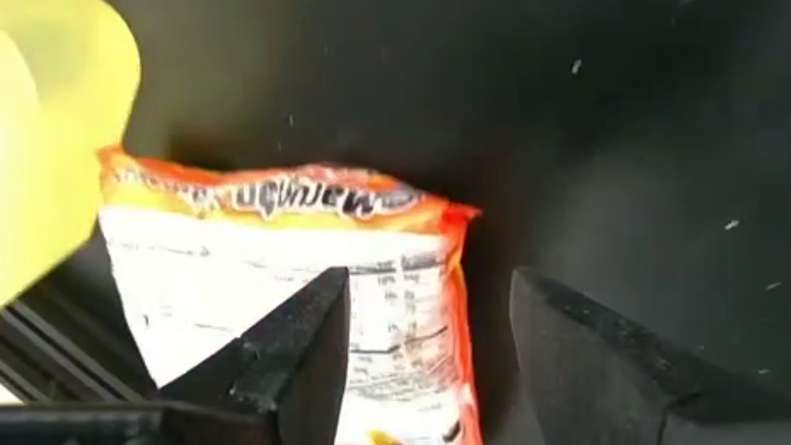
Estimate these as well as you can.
If you guide a person facing the camera toward the packet near 224,239 by clock directions, with 12 straight ahead, is it closer to 3 o'clock or 9 o'clock? 3 o'clock
If the robot shifts sideways to the camera's left, does it go toward or away from the yellow bin near 23,43? toward
